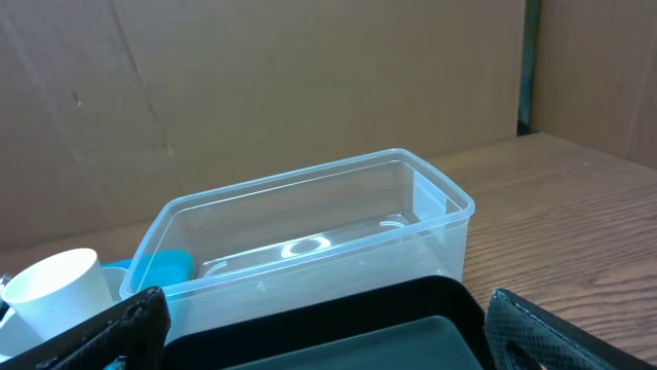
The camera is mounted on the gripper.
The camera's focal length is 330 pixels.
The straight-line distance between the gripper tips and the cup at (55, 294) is 0.315 metres.
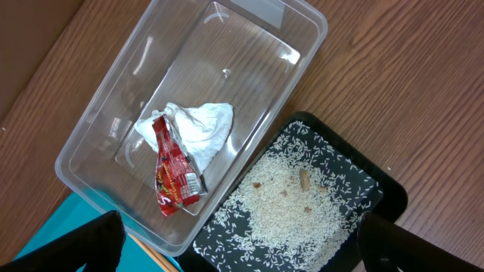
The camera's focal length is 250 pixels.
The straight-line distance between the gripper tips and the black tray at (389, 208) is 0.310 metres.
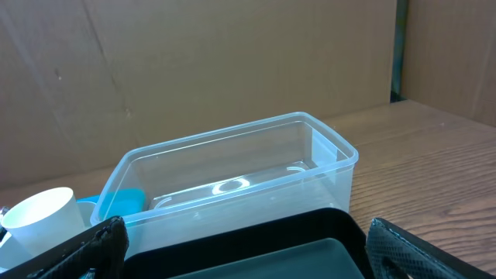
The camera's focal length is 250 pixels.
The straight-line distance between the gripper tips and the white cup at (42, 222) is 0.315 metres.
